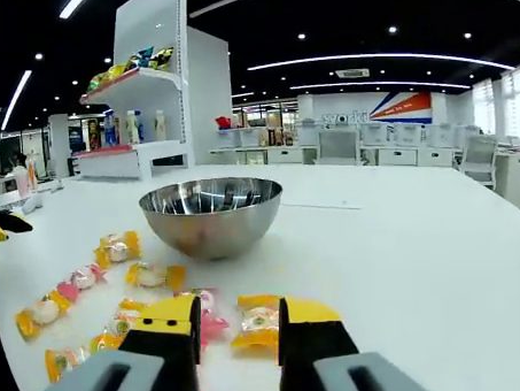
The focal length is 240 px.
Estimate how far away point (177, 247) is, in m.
0.285
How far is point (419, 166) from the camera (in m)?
1.844
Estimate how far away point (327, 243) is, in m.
0.340
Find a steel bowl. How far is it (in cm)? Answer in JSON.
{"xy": [211, 217], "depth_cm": 24.4}
